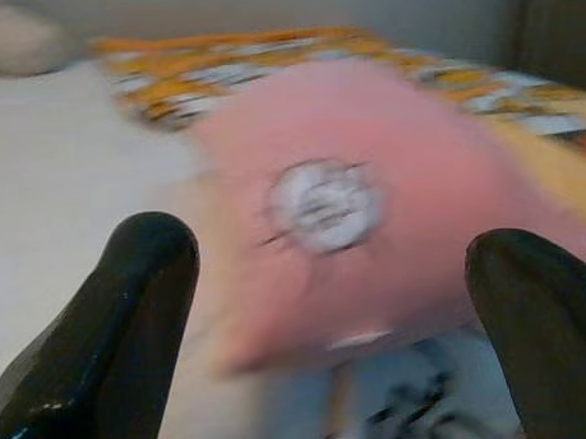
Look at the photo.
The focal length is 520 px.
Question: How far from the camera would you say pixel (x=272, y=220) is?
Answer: 347 mm

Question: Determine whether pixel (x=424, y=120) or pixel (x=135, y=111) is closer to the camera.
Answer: Pixel (x=424, y=120)

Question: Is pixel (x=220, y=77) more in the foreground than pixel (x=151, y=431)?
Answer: No

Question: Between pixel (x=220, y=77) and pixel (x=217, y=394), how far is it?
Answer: 778 mm

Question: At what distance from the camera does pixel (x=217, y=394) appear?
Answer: 364 mm

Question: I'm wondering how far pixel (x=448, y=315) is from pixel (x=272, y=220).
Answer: 128 mm

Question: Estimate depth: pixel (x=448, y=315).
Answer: 327 mm

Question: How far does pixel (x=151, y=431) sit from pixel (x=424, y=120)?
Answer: 360 mm

